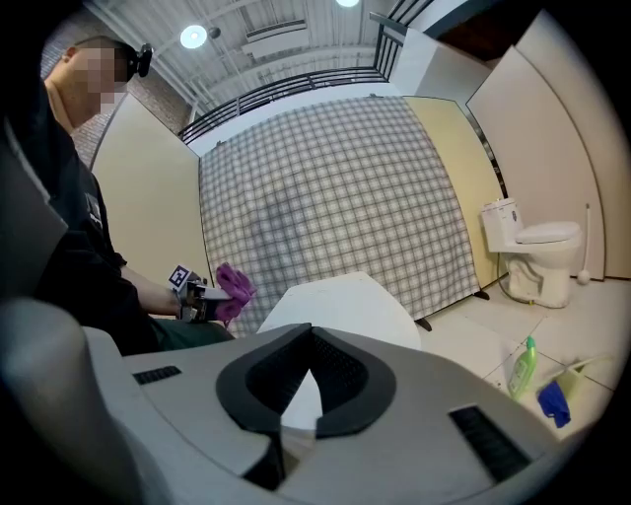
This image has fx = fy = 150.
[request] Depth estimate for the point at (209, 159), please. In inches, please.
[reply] Its depth is about 42 inches.
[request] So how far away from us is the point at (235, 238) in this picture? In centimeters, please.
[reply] About 99 centimeters from the camera.
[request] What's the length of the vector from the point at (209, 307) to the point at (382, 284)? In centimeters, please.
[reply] Roughly 86 centimeters in a straight line.
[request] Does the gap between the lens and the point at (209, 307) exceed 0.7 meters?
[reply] no
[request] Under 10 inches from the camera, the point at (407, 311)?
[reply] no
